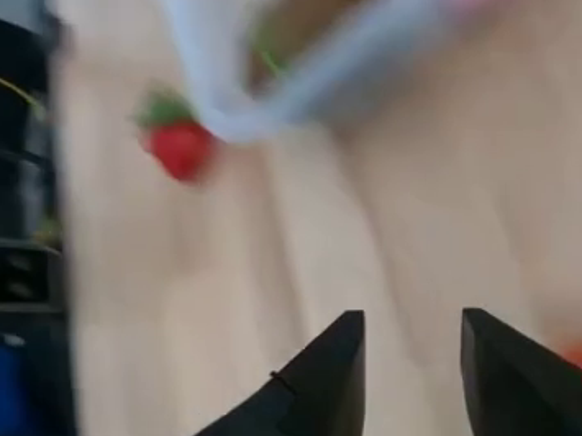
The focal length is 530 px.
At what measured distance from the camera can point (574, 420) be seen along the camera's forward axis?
0.057 meters

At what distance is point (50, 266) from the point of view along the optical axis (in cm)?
35.9

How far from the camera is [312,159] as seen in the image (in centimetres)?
24.4

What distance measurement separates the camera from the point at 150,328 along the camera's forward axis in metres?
0.304

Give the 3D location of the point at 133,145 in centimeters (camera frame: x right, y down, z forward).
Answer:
(-9.6, -4.5, 34.8)

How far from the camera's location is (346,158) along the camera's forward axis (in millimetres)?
231

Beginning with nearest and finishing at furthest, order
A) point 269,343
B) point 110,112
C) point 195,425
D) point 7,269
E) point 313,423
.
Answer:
1. point 313,423
2. point 269,343
3. point 195,425
4. point 7,269
5. point 110,112

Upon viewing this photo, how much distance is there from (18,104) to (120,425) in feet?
0.966

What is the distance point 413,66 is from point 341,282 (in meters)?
0.094

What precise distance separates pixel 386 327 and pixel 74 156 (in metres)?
0.282

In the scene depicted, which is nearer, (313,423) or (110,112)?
(313,423)

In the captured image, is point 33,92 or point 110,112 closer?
point 110,112

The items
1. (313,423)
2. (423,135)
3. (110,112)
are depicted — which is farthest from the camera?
(110,112)

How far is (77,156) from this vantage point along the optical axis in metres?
0.394

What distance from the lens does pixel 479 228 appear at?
18.3 cm

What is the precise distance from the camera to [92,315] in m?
0.346

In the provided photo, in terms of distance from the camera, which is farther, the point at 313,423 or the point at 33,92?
the point at 33,92

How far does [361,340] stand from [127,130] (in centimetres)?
30.0

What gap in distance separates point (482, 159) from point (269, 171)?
10.8 centimetres

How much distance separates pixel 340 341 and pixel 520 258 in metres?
0.110

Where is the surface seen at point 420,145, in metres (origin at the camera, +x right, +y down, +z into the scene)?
(0.051, -0.029, 0.206)

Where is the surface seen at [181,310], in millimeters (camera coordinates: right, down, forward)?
(-57, 49, 288)

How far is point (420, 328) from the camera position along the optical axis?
7.58 inches
